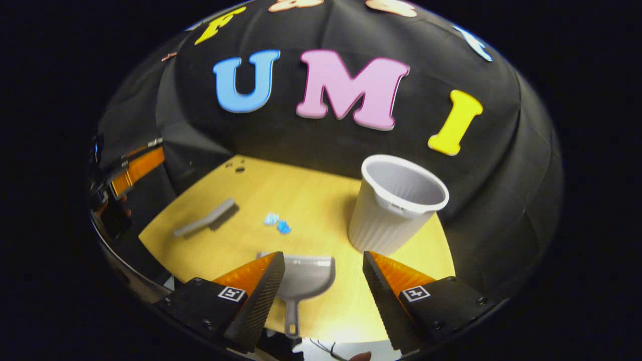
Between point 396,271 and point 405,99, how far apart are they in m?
0.591

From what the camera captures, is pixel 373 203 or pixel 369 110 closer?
pixel 373 203

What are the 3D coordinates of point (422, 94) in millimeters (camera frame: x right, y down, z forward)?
(356, -364, 399)

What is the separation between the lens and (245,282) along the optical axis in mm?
89

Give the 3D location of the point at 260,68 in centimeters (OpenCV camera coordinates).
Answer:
(-25.7, -55.1, 46.6)

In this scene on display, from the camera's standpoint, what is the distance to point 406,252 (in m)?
0.476

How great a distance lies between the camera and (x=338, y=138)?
65.4 cm

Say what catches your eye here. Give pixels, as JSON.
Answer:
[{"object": "white ribbed garbage bin", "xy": [396, 208]}, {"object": "grey dustpan", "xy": [303, 281]}, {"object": "broom", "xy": [205, 218]}]

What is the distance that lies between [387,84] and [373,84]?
0.176 ft

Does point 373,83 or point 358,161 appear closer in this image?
point 373,83

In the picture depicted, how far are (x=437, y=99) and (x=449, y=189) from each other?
0.520 m

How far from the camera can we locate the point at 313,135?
2.203ft

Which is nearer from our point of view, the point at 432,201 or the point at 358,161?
the point at 432,201

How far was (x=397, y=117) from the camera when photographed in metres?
0.511

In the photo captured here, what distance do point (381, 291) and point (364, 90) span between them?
61.8cm

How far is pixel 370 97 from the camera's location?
484 mm

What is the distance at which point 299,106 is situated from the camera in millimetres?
582

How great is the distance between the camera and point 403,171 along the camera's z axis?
0.474 meters
